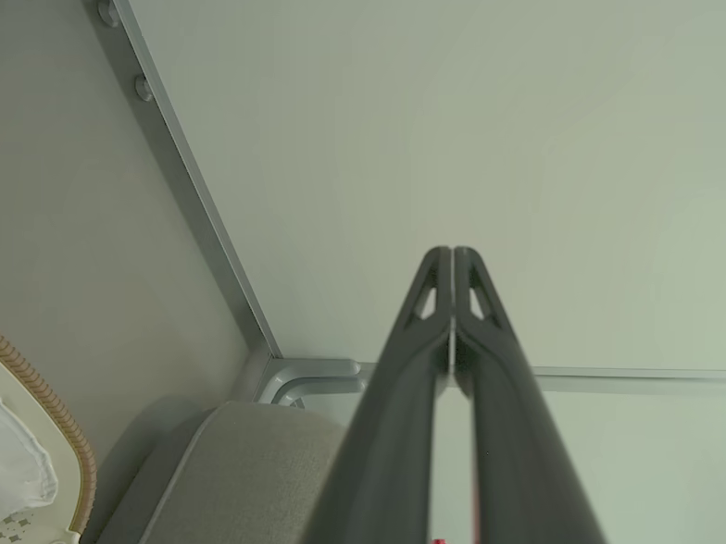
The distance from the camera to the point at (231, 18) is 21.6 in.
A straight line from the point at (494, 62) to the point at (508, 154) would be 4.9 in long.
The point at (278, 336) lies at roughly 36.7 in from the camera.
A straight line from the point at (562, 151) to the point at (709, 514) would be 42.7 in long.
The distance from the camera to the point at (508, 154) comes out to 22.6 in.
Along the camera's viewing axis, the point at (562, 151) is 21.6 in out.
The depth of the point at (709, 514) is 40.1 in.
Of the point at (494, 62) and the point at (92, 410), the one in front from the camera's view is the point at (494, 62).
